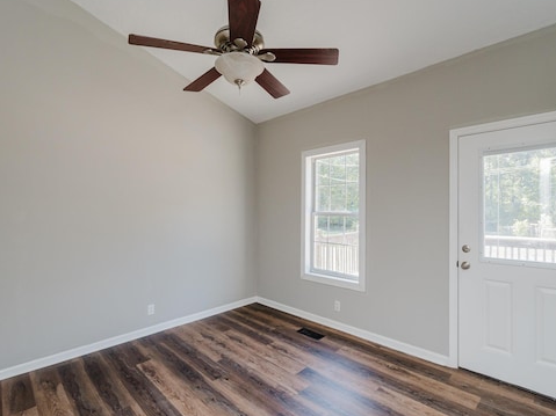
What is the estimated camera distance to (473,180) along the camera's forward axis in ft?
7.84

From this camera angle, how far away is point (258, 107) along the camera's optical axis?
158 inches

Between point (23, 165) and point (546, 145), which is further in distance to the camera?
point (23, 165)

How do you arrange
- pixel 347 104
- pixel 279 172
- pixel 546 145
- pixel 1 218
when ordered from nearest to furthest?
pixel 546 145, pixel 1 218, pixel 347 104, pixel 279 172

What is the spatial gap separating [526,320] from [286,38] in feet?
10.3

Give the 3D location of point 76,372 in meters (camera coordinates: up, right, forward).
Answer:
(-1.46, -1.77, 2.66)

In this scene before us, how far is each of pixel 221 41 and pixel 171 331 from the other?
3106mm

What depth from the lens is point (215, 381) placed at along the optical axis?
7.94 ft

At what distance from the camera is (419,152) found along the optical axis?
2.73 metres

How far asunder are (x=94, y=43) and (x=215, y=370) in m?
3.43

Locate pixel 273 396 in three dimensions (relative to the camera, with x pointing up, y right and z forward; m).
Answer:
(-1.45, -0.02, 2.20)

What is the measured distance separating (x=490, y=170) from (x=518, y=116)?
0.45m

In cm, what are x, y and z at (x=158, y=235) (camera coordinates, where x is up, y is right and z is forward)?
(-33, -139, 351)

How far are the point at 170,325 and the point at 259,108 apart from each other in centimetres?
303

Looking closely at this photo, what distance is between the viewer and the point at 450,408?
1969mm

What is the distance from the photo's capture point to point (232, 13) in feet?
5.04

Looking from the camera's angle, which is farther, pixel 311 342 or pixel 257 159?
pixel 257 159

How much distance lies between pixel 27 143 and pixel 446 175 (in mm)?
3799

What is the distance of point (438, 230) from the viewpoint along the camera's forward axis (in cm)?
258

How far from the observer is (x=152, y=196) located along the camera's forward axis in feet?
11.4

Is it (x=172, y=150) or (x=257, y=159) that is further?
(x=257, y=159)

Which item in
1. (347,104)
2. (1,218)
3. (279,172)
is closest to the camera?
(1,218)

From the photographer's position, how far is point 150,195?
3444 millimetres
